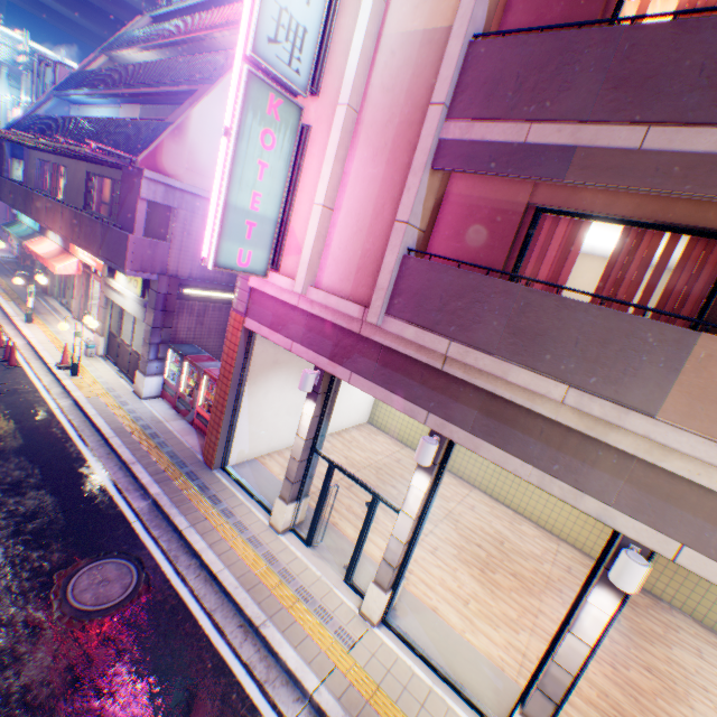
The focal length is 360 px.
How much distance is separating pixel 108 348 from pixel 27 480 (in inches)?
298

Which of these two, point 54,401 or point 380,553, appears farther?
point 54,401

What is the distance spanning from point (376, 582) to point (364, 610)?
71 centimetres

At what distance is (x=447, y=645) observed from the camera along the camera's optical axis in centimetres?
709

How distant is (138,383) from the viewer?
1259cm

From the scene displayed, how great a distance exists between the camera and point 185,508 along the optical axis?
8.48m

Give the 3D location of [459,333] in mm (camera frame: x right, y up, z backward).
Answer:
(1572, 391, -5559)

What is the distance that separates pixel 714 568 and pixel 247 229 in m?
8.52

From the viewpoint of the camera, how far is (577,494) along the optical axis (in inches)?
193

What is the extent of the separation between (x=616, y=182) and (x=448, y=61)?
3.07 metres

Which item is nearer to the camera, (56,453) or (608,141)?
(608,141)

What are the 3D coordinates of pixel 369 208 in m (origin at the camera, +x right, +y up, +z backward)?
(0.20, 2.77, -6.64)

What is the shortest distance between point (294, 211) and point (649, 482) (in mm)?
7652

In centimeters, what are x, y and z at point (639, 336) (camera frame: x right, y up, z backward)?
(335, 26, -428)

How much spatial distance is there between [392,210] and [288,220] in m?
2.61

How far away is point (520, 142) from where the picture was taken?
4949mm

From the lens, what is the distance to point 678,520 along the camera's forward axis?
4.30 meters

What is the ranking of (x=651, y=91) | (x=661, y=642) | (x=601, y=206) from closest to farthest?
(x=651, y=91) < (x=601, y=206) < (x=661, y=642)

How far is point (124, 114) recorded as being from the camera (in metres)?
17.2

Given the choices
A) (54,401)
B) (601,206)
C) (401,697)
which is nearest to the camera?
(601,206)

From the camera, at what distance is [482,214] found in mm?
6562

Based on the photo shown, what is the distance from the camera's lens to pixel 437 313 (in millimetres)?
5762

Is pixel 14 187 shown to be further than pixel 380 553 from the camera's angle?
Yes
